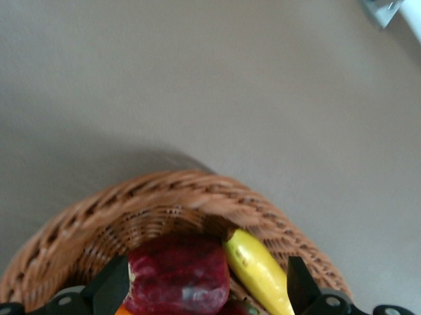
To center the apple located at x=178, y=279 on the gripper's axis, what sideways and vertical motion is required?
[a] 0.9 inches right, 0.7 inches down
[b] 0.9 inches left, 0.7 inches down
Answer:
[b] 0.9 inches left, 0.7 inches down
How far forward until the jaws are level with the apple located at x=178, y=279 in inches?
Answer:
1.0 inches
